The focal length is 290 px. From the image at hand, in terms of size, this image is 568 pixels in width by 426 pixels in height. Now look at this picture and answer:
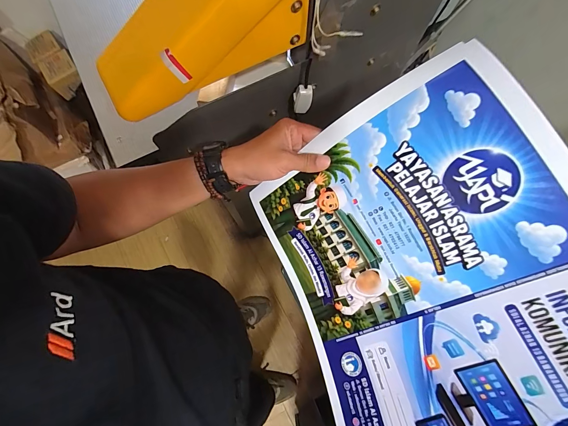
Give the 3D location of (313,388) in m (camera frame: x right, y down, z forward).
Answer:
(0.117, 0.705, 1.182)

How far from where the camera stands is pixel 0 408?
0.149m

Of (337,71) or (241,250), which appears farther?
(241,250)

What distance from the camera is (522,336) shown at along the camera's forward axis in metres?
0.278

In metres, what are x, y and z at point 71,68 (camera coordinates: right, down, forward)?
(-0.666, -0.455, 0.925)

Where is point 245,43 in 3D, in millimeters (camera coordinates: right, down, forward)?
(-48, -209, 361)

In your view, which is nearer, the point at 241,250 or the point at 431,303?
the point at 431,303

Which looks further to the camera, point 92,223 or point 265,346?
point 265,346

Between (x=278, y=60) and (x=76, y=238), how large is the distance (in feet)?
1.315

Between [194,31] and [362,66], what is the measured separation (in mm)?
327

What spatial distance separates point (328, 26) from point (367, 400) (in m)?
0.460

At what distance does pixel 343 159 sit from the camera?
353 millimetres

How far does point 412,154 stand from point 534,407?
25.5 cm

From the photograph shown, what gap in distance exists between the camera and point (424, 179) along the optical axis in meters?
0.315

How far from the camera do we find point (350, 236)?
37.3 centimetres

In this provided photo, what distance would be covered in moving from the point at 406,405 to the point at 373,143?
28.8cm

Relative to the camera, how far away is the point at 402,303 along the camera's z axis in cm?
34.1

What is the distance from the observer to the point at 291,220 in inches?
16.22

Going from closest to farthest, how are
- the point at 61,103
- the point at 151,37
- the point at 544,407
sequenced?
the point at 544,407, the point at 151,37, the point at 61,103

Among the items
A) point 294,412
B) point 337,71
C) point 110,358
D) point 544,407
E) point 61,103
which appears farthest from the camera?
point 294,412

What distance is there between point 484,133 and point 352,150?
12.9 cm

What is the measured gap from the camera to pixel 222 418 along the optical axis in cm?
32.6

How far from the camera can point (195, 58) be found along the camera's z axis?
1.137 ft
